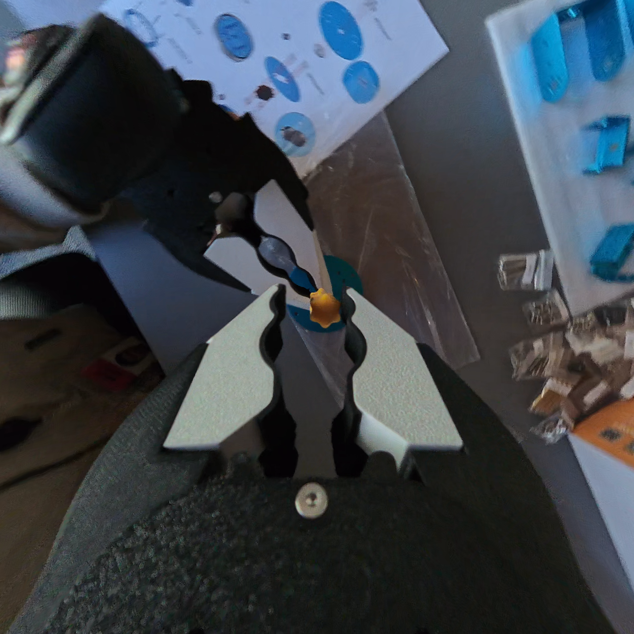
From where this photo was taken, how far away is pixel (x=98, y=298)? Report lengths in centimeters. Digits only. 37.7
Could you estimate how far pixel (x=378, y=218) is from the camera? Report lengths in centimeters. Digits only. 27.5
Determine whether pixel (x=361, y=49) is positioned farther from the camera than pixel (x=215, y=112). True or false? True
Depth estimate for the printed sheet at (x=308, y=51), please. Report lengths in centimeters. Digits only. 24.7
